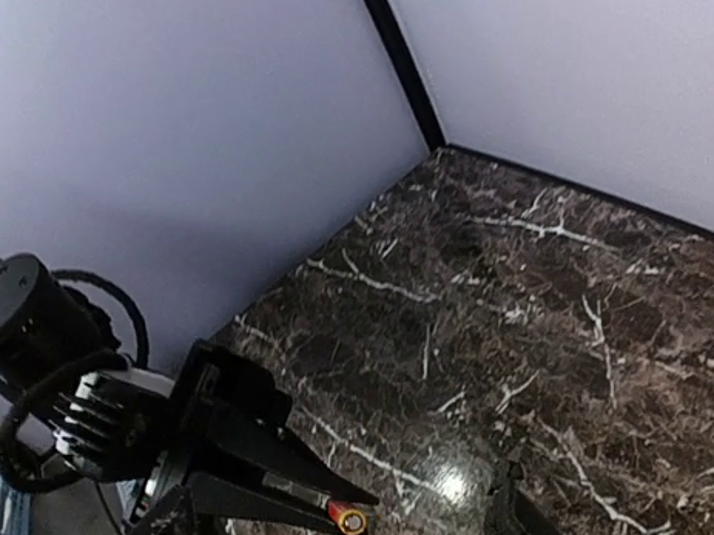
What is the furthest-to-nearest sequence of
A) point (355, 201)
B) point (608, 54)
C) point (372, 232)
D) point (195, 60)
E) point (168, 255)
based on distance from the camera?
1. point (355, 201)
2. point (372, 232)
3. point (168, 255)
4. point (195, 60)
5. point (608, 54)

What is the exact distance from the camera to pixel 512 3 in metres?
0.658

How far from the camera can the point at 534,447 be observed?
0.529m

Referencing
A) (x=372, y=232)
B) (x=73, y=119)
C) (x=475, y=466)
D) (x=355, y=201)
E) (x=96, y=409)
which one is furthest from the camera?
(x=355, y=201)

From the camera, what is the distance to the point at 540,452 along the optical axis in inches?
20.56

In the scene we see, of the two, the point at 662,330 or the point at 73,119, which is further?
the point at 73,119

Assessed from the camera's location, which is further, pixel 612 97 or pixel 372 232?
pixel 372 232

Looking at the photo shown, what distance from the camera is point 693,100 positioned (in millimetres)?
527

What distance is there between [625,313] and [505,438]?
0.703 ft

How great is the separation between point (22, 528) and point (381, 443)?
0.631 m

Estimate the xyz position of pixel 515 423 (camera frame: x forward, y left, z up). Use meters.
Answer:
(0.560, -0.179, -0.175)

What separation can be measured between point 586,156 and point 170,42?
0.661 m

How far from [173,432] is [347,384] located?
0.488 metres

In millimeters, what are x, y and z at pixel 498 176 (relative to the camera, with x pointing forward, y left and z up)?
(882, -246, 156)

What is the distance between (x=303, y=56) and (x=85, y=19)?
372mm

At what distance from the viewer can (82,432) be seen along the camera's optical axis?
14.7 cm

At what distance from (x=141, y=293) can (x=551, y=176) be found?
0.709 meters

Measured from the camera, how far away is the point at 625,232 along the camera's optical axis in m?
0.678

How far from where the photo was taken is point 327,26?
85.7 centimetres

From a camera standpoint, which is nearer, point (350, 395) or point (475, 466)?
point (475, 466)

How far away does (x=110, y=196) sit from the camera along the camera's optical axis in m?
0.749

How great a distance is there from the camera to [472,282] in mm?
735

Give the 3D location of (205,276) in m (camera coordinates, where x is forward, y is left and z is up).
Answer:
(0.889, 0.261, -0.017)
